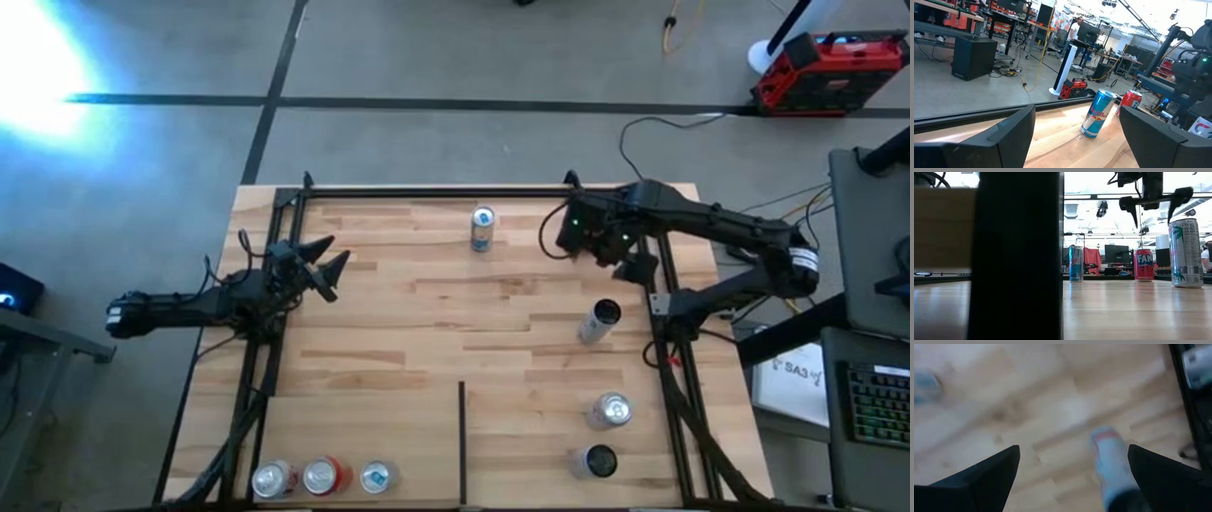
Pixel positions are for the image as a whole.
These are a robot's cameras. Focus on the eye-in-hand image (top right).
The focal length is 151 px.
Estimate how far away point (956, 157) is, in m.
0.038
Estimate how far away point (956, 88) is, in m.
1.783
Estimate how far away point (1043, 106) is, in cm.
46.9
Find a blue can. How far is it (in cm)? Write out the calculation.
Position in the image: (1097, 113)
Edge pixels: (1086, 136), (1108, 91)
Size in the image = sqrt((1108 - 1086)^2 + (136 - 91)^2) = 50 px
Real size: about 13.7 cm
Depth = focal length * real size / size in the image = 151 * 13.7 / 50 = 41.4 cm
